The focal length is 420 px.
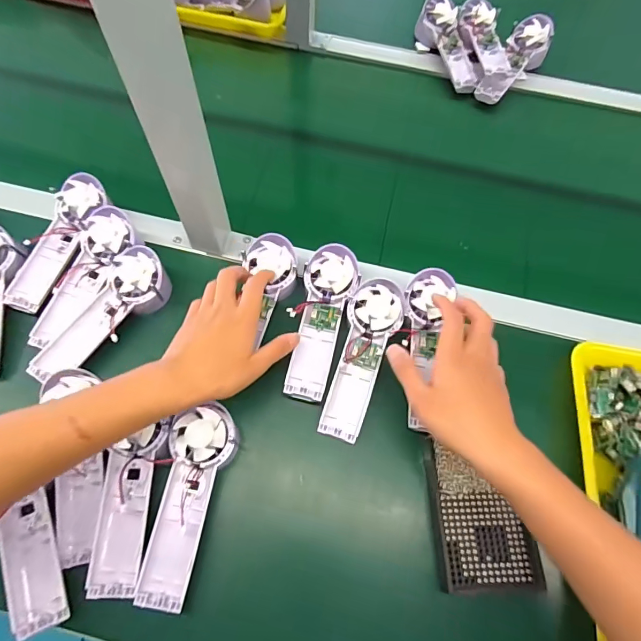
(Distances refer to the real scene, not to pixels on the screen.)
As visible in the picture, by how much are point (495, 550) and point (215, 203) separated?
457 millimetres

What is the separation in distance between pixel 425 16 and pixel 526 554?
2.543ft

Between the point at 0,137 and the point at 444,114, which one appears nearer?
the point at 444,114

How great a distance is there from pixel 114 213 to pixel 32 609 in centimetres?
38.9

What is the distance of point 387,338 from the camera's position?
18.12 inches

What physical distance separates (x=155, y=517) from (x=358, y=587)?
19.8cm

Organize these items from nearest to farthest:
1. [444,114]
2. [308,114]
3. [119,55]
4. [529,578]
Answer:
[119,55]
[529,578]
[444,114]
[308,114]

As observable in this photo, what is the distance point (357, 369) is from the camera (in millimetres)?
453

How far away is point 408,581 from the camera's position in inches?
15.58

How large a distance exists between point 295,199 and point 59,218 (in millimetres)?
611

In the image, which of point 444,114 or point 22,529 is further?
point 444,114

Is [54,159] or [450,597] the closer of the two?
[450,597]

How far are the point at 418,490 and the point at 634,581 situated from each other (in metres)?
0.182

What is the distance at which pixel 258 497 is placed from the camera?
41.4 centimetres

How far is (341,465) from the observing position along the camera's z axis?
0.429 metres

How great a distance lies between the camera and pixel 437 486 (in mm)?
415

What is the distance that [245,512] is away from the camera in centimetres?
40.8

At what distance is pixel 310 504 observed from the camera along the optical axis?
0.417 meters

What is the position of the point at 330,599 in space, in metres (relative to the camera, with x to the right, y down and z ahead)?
(0.009, 0.258, 0.388)

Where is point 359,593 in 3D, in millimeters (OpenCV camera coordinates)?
(36, 254, 391)

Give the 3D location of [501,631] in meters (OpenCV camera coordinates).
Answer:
(0.161, 0.277, 0.375)

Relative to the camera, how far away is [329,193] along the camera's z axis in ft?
3.379

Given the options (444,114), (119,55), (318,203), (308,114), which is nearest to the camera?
(119,55)
